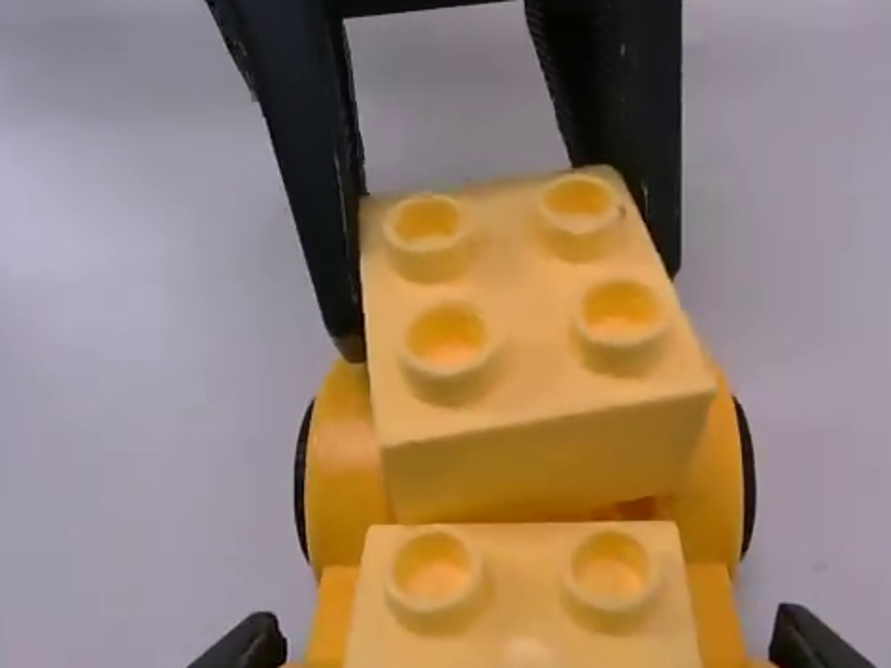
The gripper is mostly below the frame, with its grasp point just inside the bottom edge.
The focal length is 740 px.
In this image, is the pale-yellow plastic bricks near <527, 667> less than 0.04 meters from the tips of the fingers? Yes.
